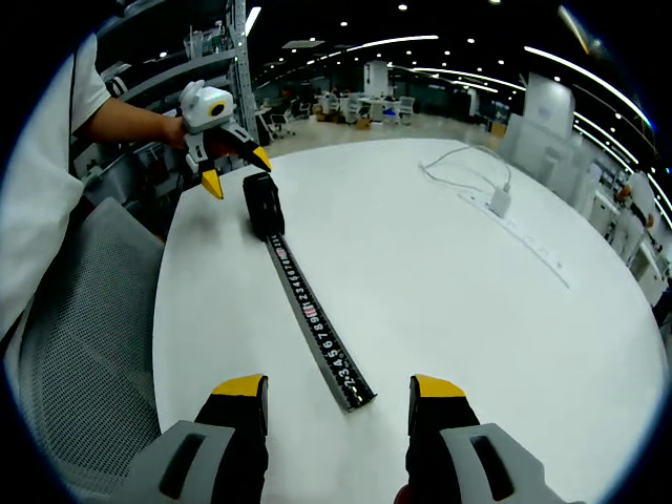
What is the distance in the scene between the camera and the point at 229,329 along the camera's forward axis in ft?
0.669

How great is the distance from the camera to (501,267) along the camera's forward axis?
0.254 m

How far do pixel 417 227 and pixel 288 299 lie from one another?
0.210 metres

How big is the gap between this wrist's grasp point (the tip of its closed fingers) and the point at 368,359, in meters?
0.065

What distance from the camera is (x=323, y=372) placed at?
0.176 m

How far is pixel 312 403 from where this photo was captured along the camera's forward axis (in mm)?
157

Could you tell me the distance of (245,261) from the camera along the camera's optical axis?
10.74 inches

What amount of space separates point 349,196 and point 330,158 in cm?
22.0

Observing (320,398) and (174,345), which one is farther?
(174,345)

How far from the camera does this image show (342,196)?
1.229 feet

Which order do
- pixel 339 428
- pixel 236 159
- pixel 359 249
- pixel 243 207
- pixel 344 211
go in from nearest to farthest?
pixel 339 428
pixel 359 249
pixel 344 211
pixel 243 207
pixel 236 159

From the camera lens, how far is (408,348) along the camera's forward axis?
189mm

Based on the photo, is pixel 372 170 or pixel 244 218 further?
pixel 372 170

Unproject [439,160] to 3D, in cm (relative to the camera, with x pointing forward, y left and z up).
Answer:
(52.6, -28.0, 29.8)

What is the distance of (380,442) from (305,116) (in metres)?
5.766

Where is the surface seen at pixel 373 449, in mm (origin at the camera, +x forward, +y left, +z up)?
(128, -26, -142)

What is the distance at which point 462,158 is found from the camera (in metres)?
0.571

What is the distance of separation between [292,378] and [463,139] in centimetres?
457.2

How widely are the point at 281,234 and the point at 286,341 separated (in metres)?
0.160

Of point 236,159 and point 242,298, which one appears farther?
point 236,159

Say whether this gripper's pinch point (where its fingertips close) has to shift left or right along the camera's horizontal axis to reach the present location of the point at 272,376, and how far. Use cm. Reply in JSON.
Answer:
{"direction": "left", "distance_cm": 6.3}

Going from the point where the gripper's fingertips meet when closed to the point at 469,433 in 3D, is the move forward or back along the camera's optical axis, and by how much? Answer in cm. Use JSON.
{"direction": "back", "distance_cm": 7.6}

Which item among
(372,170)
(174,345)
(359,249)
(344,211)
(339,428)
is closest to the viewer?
(339,428)

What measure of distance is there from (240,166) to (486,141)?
4719mm

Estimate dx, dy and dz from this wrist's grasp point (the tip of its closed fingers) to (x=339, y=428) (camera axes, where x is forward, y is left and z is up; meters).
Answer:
(0.016, 0.004, -0.066)

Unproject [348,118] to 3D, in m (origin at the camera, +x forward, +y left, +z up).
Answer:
(3.778, -0.175, 3.008)

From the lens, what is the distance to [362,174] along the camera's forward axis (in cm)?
43.9
